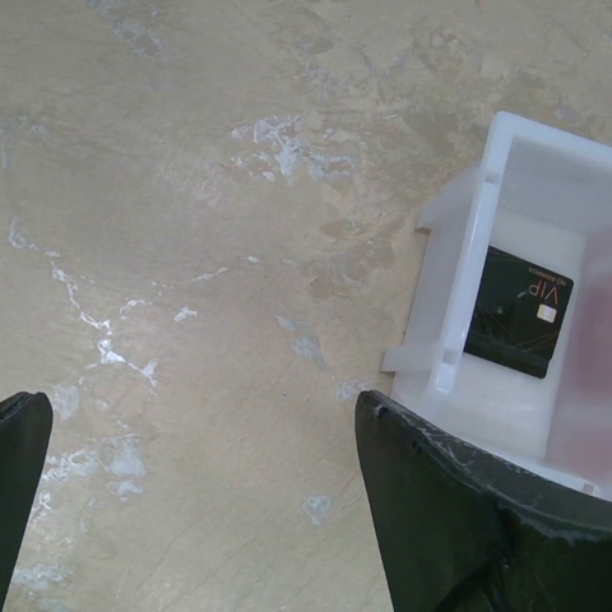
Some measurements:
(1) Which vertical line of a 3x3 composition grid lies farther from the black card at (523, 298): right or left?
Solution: left
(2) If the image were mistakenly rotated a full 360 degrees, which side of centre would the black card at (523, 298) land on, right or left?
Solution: right
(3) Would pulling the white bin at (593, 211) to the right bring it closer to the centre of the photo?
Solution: no
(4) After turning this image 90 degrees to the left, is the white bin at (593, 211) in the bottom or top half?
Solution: top
